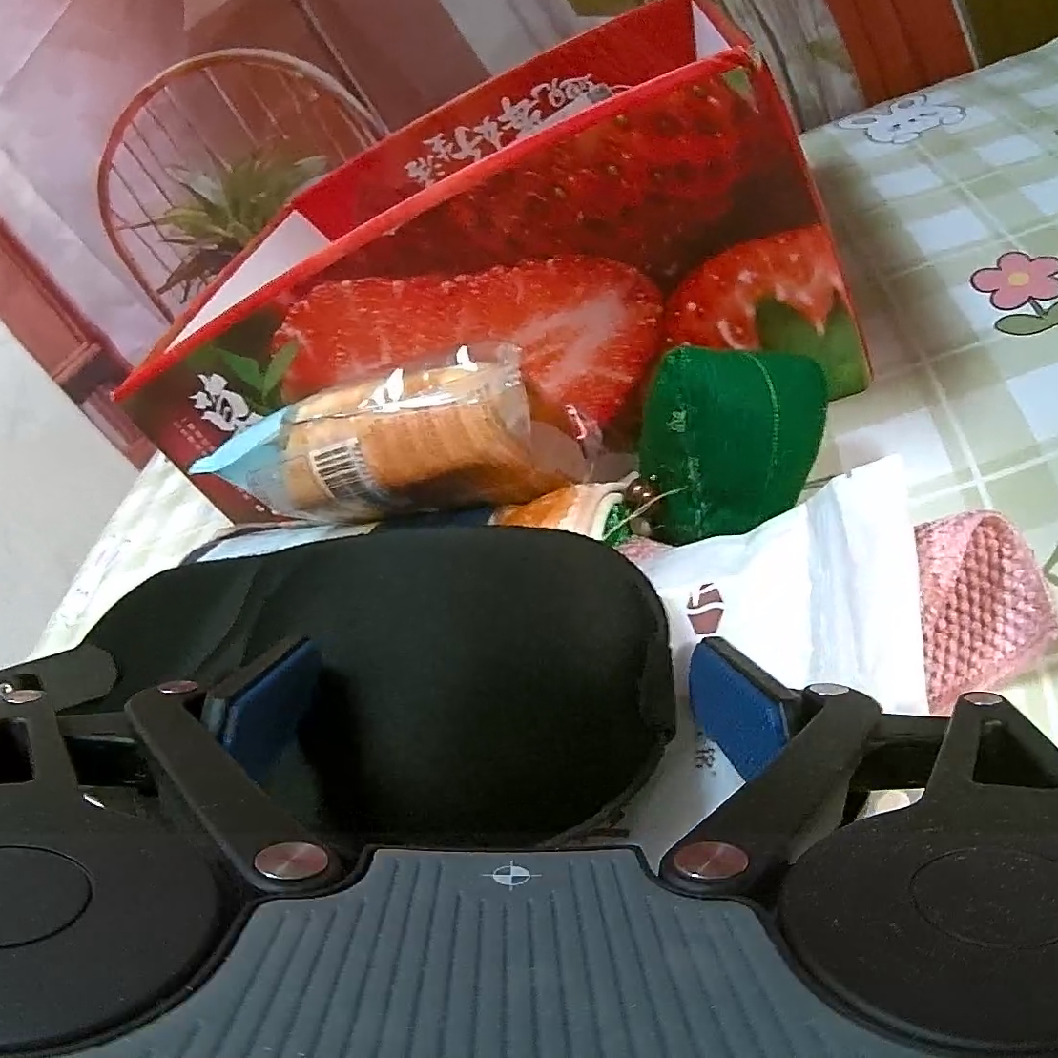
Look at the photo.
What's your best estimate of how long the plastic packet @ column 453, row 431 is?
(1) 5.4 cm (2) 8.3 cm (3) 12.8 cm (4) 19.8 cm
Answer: (3)
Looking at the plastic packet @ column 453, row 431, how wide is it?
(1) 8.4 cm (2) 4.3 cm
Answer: (2)
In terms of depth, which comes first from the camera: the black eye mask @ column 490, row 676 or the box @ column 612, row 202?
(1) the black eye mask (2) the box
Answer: (1)
